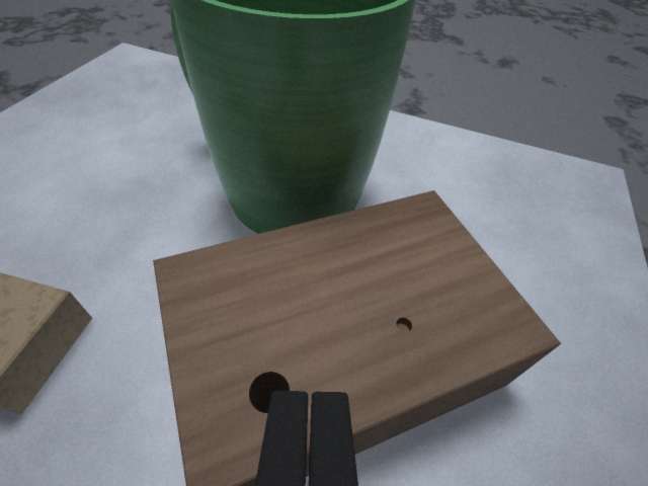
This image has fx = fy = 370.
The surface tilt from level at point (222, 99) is 89 deg.
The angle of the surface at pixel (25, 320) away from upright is 90 deg.
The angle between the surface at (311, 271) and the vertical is 90 deg.
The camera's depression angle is 50 deg.
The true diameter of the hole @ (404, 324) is 0.5 cm.
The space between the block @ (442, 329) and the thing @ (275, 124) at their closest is 1.5 cm.
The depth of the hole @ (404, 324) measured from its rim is 0.4 cm.
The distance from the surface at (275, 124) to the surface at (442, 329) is 8.6 cm.
